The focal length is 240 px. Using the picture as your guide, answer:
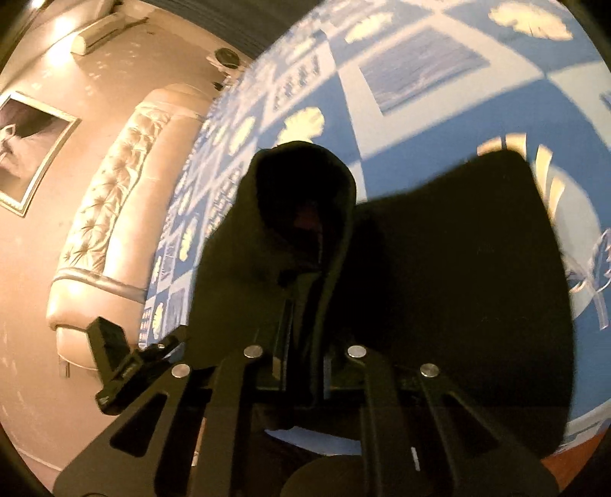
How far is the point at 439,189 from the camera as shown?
149mm

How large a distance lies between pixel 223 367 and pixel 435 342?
4.69 inches

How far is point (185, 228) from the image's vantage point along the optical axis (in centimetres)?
71.9

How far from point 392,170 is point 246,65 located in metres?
2.814

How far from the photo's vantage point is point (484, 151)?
5.12 inches

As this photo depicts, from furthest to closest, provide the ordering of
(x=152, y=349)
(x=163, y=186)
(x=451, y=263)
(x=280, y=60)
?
1. (x=163, y=186)
2. (x=280, y=60)
3. (x=152, y=349)
4. (x=451, y=263)

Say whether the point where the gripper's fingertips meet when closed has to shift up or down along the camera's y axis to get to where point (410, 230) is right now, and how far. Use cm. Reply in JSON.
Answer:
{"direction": "up", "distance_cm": 4.8}

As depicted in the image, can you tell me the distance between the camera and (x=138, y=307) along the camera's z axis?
2.884 feet

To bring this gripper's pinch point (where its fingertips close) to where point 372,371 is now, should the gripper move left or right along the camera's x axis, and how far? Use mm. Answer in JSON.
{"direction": "right", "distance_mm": 22}

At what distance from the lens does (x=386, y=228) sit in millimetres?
169

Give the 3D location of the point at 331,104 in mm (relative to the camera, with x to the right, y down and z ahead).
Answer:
(39, -213, 306)

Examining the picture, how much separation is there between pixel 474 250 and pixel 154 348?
0.301m

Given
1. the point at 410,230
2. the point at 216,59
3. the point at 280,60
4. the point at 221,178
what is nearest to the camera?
the point at 410,230

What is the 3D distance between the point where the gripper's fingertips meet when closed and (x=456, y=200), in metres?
0.124

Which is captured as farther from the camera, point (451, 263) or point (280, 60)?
point (280, 60)

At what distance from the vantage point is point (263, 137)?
0.455m

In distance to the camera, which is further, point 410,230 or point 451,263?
point 410,230

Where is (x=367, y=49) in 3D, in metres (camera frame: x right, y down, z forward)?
(0.108, -0.341, 0.291)

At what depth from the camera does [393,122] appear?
0.208m

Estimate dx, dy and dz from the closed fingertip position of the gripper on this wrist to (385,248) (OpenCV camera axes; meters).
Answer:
(0.057, -0.035, 0.036)

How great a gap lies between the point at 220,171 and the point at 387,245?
58.0cm

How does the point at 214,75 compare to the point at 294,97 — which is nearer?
the point at 294,97

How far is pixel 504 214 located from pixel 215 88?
219.8 cm

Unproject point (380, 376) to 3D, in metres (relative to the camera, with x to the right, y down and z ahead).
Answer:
(0.025, 0.044, 0.068)

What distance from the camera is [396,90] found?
0.217m

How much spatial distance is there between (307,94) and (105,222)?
1.187m

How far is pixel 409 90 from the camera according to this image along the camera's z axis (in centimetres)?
20.2
